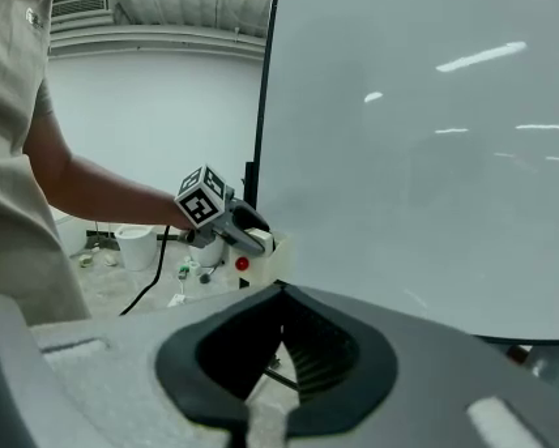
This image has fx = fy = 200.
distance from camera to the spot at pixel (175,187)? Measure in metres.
~2.310 metres
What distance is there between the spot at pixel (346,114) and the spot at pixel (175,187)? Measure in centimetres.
~244.8 centimetres
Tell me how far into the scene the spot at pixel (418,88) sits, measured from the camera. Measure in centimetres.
~27.4 centimetres
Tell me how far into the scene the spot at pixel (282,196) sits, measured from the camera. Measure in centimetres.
~48.5 centimetres
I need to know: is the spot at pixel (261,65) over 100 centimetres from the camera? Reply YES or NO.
YES
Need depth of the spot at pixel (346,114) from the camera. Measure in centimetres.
~35.9 centimetres
